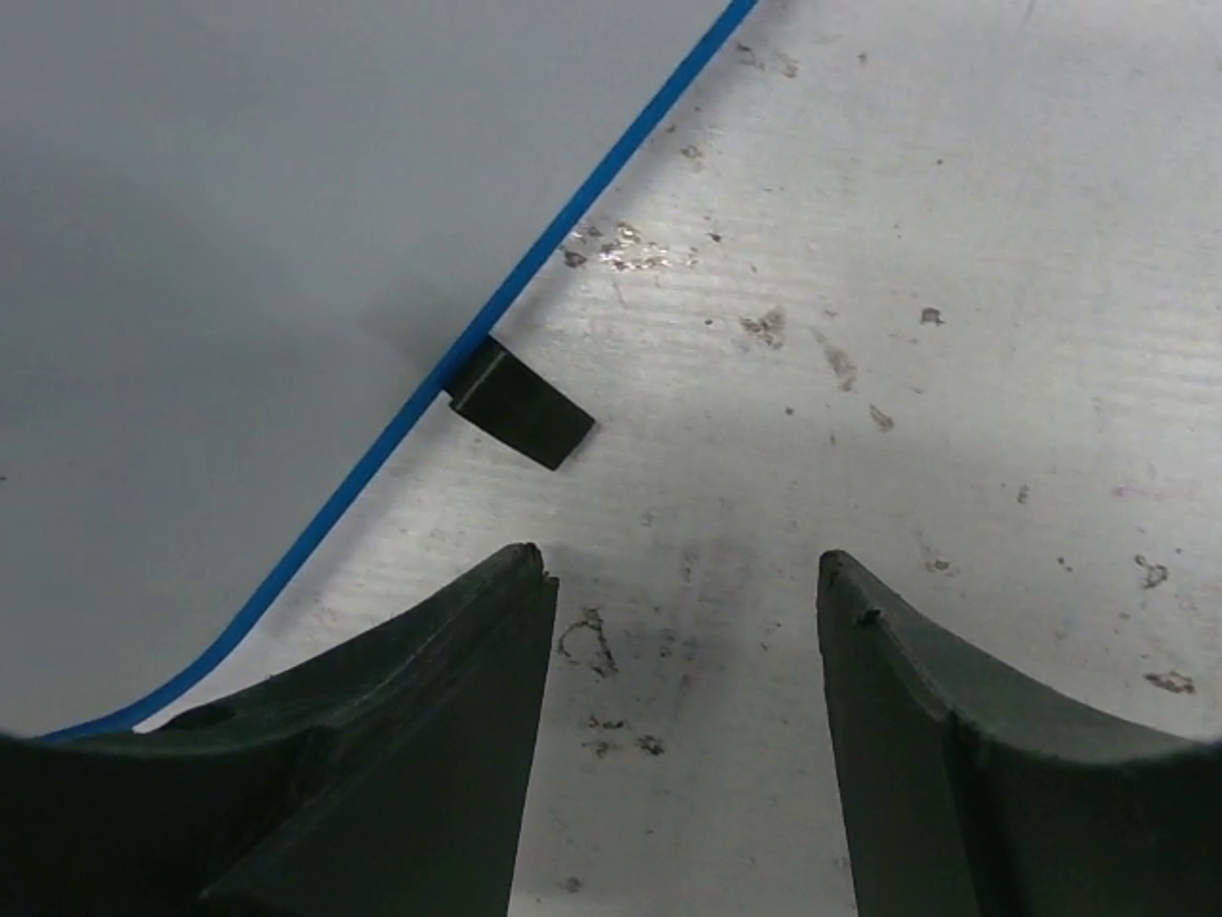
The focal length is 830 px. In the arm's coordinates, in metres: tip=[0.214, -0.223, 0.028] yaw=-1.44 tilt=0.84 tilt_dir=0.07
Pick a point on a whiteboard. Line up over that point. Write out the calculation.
Whiteboard: pixel (241, 205)
Going straight down, the gripper lands at: (675, 548)
Error right in the image ≈ -0.085 m
Error up in the image ≈ 0.067 m
Image right, in the arm's axes = (cos(yaw), sin(yaw)) = (cos(-1.44), sin(-1.44)) = (0.130, -0.991)
Image up, in the arm's axes = (-sin(yaw), cos(yaw)) = (0.991, 0.130)
Move = error right × image right + error up × image up = -0.085 × (0.130, -0.991) + 0.067 × (0.991, 0.130) = (0.055, 0.093) m
Target = tip + move = (0.214, -0.223) + (0.055, 0.093) = (0.269, -0.130) m
Length of the move = √(0.055² + 0.093²) = 0.108 m
Lined up to begin with (within 0.02 m)? 0.108 ≥ 0.02, so no
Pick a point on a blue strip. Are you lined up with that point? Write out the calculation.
Blue strip: pixel (302, 549)
Going straight down, the gripper lands at: (675, 548)
Error right in the image ≈ -0.075 m
Error up in the image ≈ 0.000 m
Image right, in the arm's axes = (cos(yaw), sin(yaw)) = (cos(-1.44), sin(-1.44)) = (0.130, -0.991)
Image up, in the arm's axes = (-sin(yaw), cos(yaw)) = (0.991, 0.130)
Move = error right × image right + error up × image up = -0.075 × (0.130, -0.991) + 0.000 × (0.991, 0.130) = (-0.010, 0.074) m
Target = tip + move = (0.214, -0.223) + (-0.010, 0.074) = (0.204, -0.149) m
Length of the move = √((-0.010)² + 0.074²) = 0.075 m
Lined up (within 0.02 m)? 0.075 ≥ 0.02, so no
